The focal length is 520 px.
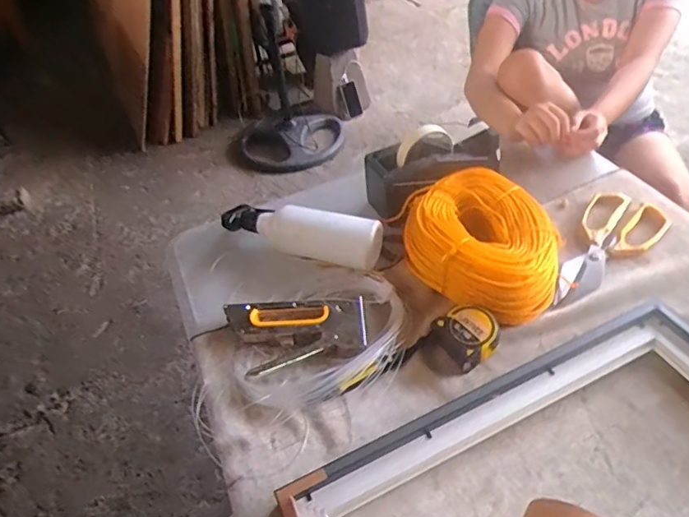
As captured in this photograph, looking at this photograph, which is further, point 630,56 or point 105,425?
point 105,425

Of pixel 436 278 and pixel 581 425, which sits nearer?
pixel 581 425

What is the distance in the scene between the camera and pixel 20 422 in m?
1.52

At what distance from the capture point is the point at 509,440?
529 millimetres

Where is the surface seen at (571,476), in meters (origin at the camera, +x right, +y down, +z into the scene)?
(0.223, 0.215, 0.503)

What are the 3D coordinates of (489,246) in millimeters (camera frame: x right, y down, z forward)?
(176, -14, 623)

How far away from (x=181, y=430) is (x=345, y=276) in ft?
3.10

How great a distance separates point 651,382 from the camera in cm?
55.6

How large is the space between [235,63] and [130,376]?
1.60 meters

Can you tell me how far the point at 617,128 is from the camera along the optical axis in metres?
1.14

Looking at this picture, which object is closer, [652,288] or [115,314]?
[652,288]

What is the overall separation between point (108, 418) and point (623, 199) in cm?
139.3

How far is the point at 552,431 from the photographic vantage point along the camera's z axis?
53.5cm

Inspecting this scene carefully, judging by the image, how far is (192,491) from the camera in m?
1.27

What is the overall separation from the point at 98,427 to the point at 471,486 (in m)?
1.27

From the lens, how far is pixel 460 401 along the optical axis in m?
0.54

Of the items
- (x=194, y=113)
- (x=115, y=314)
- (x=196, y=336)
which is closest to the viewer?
(x=196, y=336)

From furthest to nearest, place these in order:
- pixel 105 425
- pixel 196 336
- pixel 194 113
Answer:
pixel 194 113, pixel 105 425, pixel 196 336

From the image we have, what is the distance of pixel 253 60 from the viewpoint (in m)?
2.52

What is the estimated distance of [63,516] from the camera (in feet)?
4.29

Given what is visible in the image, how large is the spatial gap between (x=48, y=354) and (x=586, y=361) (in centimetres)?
171.2

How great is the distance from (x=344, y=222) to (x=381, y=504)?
1.133ft

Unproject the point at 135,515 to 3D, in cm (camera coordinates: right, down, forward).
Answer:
(-50.0, 61.6, 124.1)
